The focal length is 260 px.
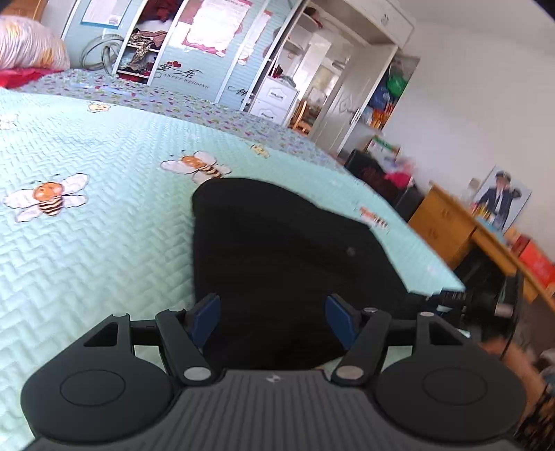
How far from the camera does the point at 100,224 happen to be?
9.94 inches

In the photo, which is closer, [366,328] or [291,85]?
[366,328]

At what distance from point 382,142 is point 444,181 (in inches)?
28.82

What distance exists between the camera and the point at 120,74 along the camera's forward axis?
1.661 meters

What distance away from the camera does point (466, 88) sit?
60.67 inches

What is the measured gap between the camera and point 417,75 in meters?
2.032

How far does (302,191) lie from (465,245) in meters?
1.154

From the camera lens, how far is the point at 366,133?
2.568m

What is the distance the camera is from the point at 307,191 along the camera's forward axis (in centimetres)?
69.5

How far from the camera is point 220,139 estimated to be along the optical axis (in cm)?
74.3

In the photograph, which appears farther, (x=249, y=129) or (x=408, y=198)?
(x=408, y=198)

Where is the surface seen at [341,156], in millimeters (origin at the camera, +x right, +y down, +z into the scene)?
(741, -877, 2675)

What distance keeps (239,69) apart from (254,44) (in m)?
0.287

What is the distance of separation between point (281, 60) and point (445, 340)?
286.3cm

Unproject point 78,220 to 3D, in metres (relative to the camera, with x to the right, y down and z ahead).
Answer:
(-0.227, -0.018, 0.237)

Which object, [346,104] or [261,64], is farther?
[346,104]

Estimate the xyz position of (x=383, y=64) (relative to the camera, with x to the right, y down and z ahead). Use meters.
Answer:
(1.209, -1.885, 2.175)

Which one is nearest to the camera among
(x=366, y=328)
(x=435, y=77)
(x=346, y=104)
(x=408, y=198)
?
(x=366, y=328)

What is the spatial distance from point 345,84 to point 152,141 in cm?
304.7

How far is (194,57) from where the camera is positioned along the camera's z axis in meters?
1.775

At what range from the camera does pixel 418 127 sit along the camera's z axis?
2032mm

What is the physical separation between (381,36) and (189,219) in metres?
3.189

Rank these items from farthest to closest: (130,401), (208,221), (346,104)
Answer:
(346,104) → (208,221) → (130,401)
